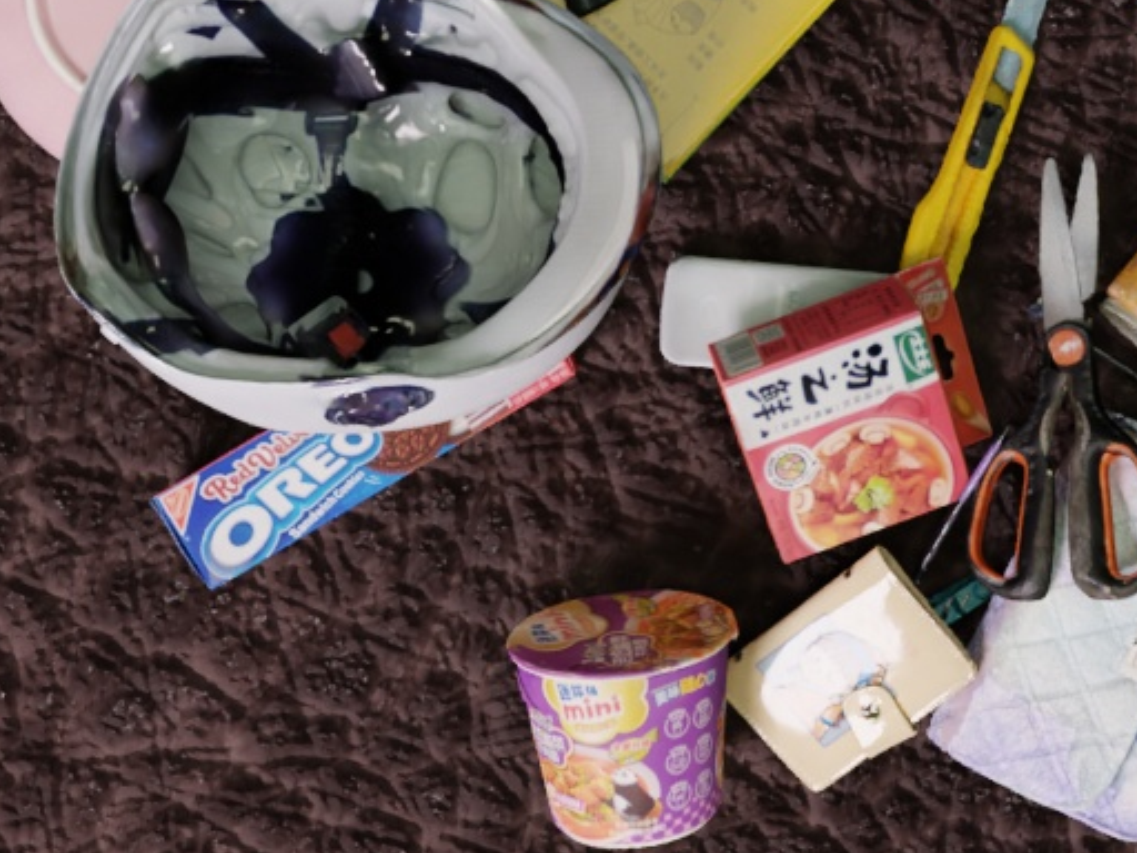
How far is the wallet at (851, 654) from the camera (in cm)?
102.9
